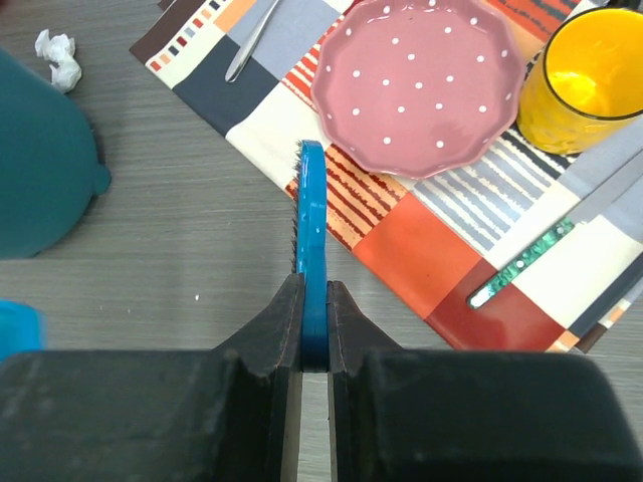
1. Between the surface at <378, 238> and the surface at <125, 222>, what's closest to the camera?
The surface at <378, 238> is closer to the camera.
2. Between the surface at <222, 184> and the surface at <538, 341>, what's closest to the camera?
The surface at <538, 341> is closer to the camera.
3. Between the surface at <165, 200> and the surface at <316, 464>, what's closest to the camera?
The surface at <316, 464> is closer to the camera.
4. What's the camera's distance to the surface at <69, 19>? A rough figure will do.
It's about 485 mm away.
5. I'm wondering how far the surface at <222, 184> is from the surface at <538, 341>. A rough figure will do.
Approximately 338 mm.
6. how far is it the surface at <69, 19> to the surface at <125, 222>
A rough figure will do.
I get 278 mm.
